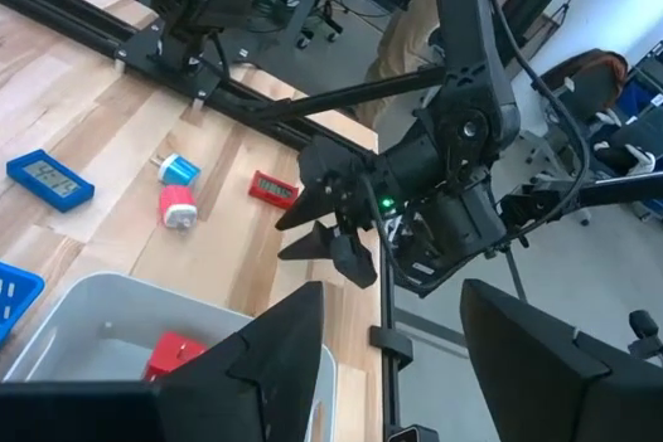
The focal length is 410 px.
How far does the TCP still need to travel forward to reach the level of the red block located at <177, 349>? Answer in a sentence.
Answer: The approach-axis offset between the TCP and the red block located at <177, 349> is 14.9 centimetres.
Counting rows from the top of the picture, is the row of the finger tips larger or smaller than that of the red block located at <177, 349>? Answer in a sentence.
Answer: The row number is smaller for the finger tips.
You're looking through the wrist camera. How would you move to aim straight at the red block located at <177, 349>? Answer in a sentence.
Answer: The sideways and vertical offset from the gripper's axis to the red block located at <177, 349> is 14.4 centimetres to the left and 12.8 centimetres down.
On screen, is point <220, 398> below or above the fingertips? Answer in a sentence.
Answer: In the picture, point <220, 398> is below the fingertips.
